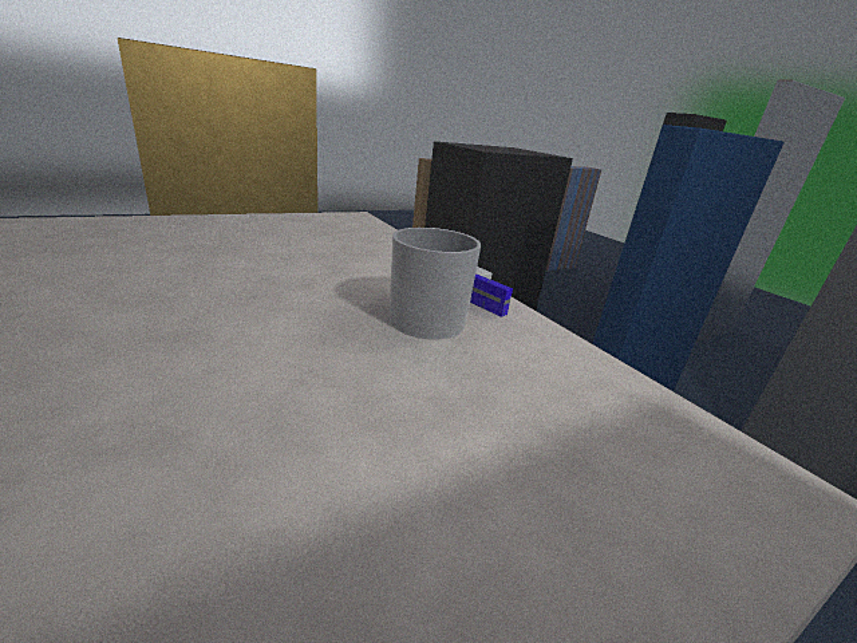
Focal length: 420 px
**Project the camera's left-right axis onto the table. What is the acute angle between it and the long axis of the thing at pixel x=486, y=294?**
About 46°.

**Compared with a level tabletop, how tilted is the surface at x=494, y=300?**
About 90°.

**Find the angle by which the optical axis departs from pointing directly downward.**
About 64°.

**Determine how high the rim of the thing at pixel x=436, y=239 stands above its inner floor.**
About 99 millimetres.

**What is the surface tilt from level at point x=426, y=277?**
About 88°.

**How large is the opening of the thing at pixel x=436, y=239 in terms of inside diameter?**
About 90 millimetres.

